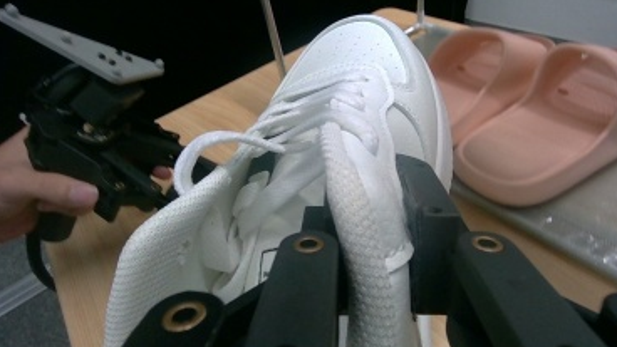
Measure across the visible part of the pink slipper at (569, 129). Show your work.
Actual size ≈ 9.2 cm
Endpoints: (530, 90), (604, 163)
Size in the image = √((604 - 530)² + (163 - 90)²) = 104 px
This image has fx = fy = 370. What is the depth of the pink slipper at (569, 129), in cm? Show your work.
Depth = focal length × actual size / size in the image = 370 × 9.2 / 104 = 32.7 cm
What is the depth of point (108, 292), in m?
0.293
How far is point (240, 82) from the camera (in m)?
0.525
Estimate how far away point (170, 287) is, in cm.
9.2
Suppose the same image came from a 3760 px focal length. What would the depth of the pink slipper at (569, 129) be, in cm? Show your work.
Depth = focal length × actual size / size in the image = 3760 × 9.2 / 104 = 332.6 cm
